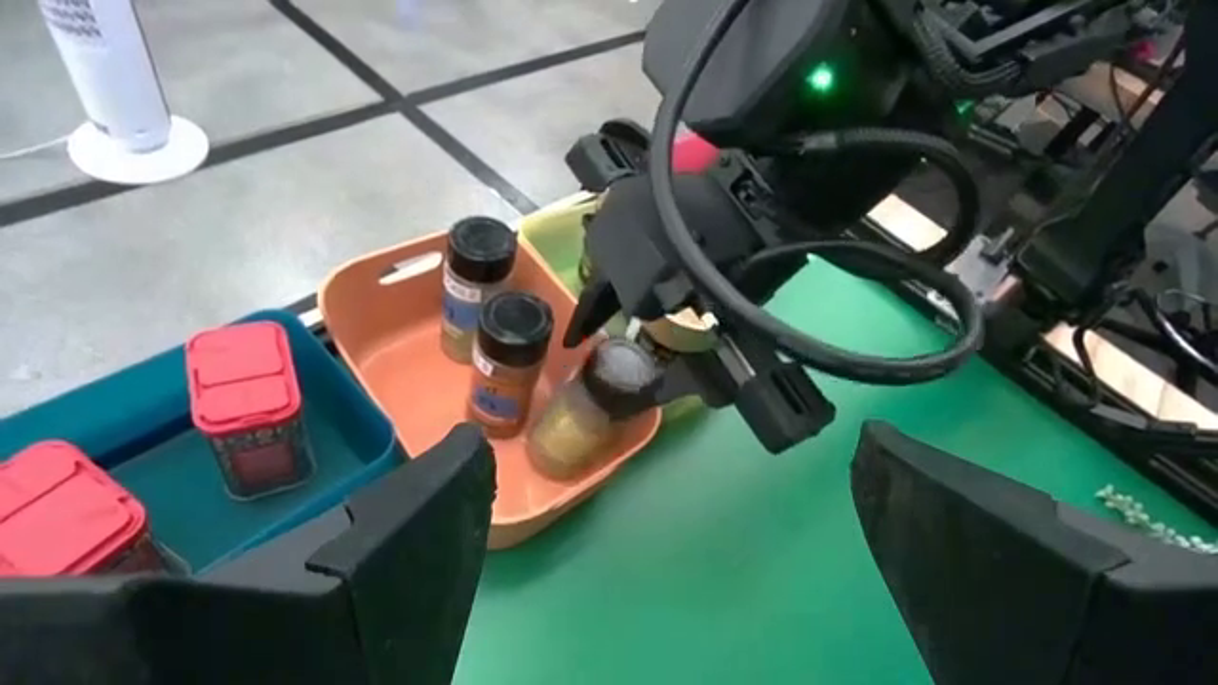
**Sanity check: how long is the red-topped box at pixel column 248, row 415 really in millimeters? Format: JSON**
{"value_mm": 100}

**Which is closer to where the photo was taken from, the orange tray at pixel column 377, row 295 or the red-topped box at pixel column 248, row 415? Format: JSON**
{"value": "red-topped box"}

